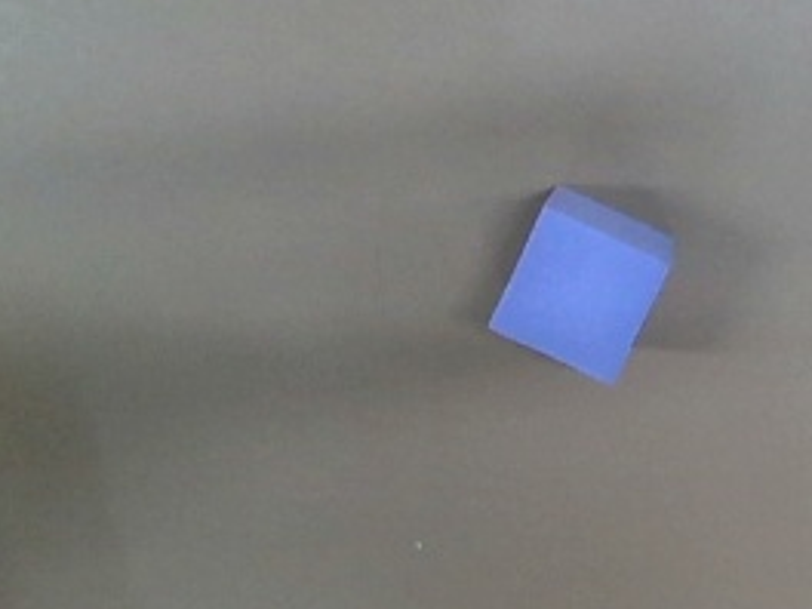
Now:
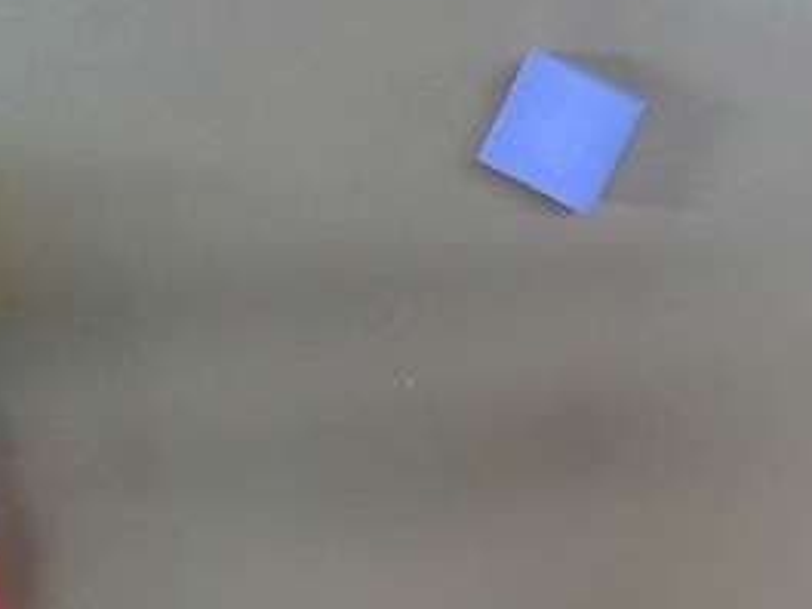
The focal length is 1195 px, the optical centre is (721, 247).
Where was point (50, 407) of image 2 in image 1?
[19, 579]
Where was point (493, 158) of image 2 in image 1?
[506, 327]
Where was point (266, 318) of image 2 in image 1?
[254, 480]
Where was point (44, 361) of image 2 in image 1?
[9, 531]
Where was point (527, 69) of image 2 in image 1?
[542, 224]
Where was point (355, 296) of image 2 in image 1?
[353, 455]
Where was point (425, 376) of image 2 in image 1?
[436, 538]
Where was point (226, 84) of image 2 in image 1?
[196, 227]
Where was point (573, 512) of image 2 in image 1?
out of view
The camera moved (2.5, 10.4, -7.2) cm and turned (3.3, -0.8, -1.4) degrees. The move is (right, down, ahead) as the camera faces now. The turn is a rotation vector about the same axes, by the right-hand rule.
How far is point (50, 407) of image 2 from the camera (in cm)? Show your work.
Same point in image 1: (19, 579)
Lens distortion: too large to triangulate
Depth by eye ~ 66.4 cm
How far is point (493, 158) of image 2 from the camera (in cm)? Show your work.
Same point in image 1: (506, 327)
Lens distortion: small
With the camera's turn undone = (506, 327) rotated by (-3.3, 0.8, 1.4) degrees = (519, 391)
Parallax in y = 391 - 158 = 233 px
Pixels from centre = 391 - 247 = 144 px
Depth = (focal length * move down - pixels from centre * move ahead) / parallax = (1195 * 10.4 - 144 * (-7.2)) / 233 = (12428 - (-1036.8)) / 233 = 13464.8 / 233 = 57.8 cm
